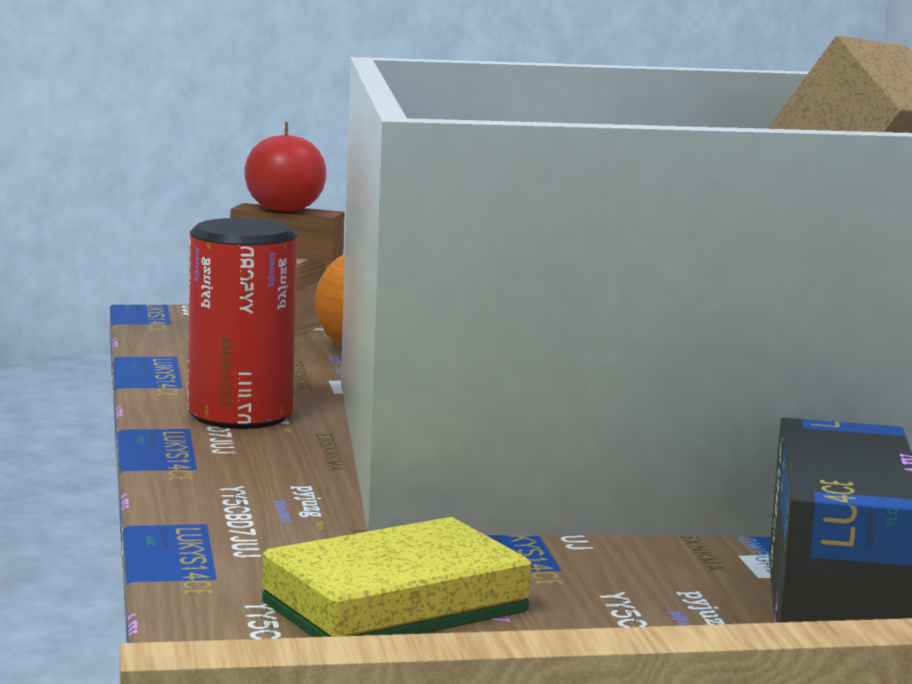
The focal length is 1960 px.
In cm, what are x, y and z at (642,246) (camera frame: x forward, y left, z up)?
(101.7, -9.7, 5.0)

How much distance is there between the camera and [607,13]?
175.08 inches

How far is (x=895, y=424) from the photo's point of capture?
1.06m

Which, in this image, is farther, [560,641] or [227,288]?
[227,288]

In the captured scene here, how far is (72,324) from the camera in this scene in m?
3.90

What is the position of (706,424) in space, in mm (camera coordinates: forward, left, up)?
(1045, -134, -44)

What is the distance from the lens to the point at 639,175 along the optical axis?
1.01m

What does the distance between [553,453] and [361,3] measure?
315.6cm

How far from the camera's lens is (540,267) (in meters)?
1.01

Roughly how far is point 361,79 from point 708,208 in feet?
0.83

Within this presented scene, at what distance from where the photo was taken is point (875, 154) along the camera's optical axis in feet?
3.34

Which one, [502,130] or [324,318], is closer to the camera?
[502,130]

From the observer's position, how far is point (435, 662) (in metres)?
0.57

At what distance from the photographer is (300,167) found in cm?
142.3

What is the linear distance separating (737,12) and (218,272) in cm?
363.6

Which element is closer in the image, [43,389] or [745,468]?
[745,468]

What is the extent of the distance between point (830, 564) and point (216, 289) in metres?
0.46
